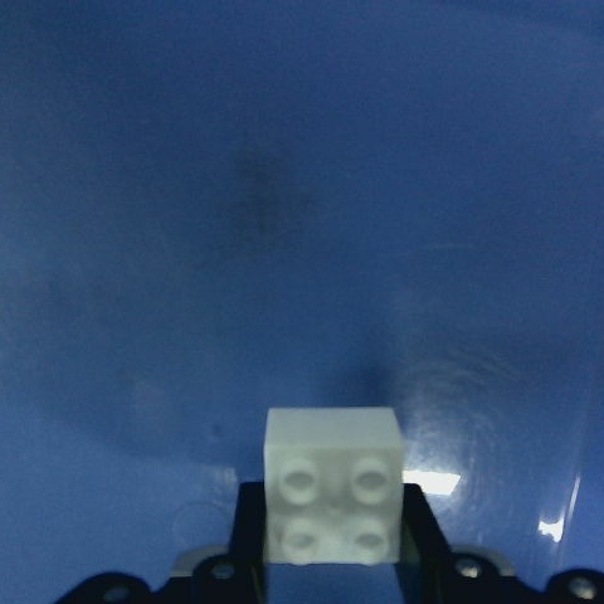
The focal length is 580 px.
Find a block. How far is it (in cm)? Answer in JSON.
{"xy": [332, 459], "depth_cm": 14.2}
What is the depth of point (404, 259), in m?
0.171
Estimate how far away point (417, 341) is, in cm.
17.4
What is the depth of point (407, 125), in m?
0.167
